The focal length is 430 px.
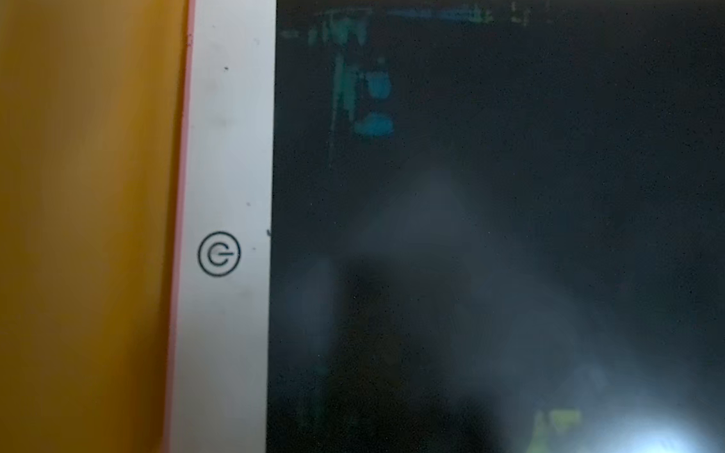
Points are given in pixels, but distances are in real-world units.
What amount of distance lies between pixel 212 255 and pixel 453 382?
0.263 feet

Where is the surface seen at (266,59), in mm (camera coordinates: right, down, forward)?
(-29, -49, 133)

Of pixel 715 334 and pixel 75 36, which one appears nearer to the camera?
pixel 75 36

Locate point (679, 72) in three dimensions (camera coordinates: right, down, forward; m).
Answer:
(0.102, -0.046, 0.131)

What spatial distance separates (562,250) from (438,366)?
0.050 meters

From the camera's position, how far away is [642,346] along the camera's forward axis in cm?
12.8

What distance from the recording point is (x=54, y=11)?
0.096 meters

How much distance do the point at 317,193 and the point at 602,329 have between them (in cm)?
9.5

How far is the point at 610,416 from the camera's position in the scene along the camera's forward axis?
127mm

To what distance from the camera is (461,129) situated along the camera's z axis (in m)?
0.131

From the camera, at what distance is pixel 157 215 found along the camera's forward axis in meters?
0.131

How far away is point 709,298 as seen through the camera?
12.8 cm

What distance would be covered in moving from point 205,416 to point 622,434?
124 millimetres

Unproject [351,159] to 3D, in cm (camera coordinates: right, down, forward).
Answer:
(-0.3, -2.0, 13.1)

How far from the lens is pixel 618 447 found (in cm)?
12.7

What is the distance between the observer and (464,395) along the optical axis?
0.420ft

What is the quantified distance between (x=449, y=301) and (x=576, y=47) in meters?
0.086

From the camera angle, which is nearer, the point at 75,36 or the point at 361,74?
the point at 75,36

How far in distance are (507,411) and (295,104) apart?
0.354 feet

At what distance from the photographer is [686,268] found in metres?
0.129
